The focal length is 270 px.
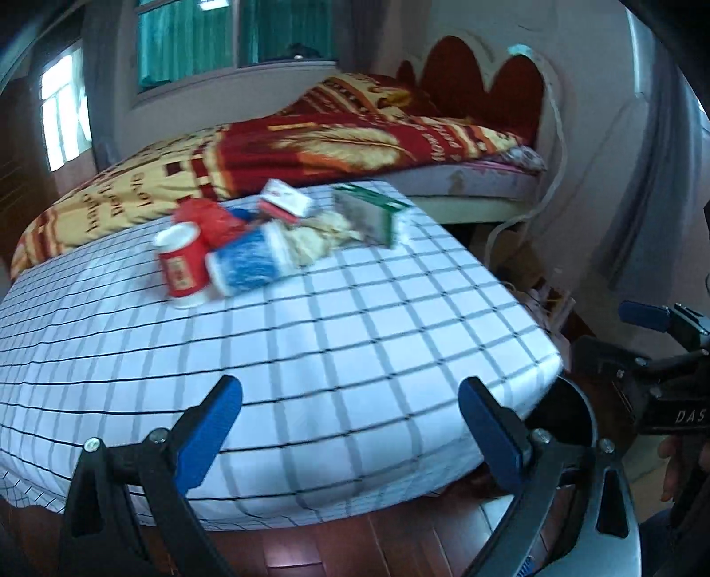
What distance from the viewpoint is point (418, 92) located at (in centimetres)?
114.3

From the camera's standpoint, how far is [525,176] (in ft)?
2.419

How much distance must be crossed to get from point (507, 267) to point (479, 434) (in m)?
1.102

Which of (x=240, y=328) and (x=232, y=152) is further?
(x=232, y=152)

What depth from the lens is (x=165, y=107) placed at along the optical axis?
1.231 m

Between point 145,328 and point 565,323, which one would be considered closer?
point 145,328

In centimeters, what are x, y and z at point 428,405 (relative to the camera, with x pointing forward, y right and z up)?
(19.1, 6.2, -7.8)

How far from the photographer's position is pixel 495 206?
2.653 ft

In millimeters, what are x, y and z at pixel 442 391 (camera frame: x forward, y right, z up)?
(199, 76, -70)

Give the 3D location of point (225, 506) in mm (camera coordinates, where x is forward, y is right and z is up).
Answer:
(145, -91, -152)

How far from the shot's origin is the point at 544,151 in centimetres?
69.6

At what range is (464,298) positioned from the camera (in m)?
0.277

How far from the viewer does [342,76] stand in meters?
1.251

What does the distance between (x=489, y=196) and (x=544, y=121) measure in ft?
1.409

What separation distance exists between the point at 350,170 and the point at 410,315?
1.479 ft

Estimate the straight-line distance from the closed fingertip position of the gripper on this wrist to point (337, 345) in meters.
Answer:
0.107

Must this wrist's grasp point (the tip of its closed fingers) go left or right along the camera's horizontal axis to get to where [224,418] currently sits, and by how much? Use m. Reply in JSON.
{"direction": "left", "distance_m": 0.049}

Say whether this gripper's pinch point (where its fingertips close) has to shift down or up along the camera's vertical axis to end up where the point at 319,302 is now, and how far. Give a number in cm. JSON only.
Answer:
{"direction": "up", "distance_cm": 3.6}

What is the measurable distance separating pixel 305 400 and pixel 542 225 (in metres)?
1.137

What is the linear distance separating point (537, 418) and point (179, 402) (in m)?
0.678

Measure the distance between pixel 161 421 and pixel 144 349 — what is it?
9.7 cm

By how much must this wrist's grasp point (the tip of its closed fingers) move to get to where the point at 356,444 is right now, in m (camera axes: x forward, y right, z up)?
(0.042, 0.007, -0.064)

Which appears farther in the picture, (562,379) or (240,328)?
(562,379)

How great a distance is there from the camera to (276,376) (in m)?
0.213

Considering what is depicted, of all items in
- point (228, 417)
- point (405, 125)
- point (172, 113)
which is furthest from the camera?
point (172, 113)

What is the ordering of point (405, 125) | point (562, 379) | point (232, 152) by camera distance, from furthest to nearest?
1. point (405, 125)
2. point (232, 152)
3. point (562, 379)

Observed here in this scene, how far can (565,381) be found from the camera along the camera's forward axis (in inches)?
15.80
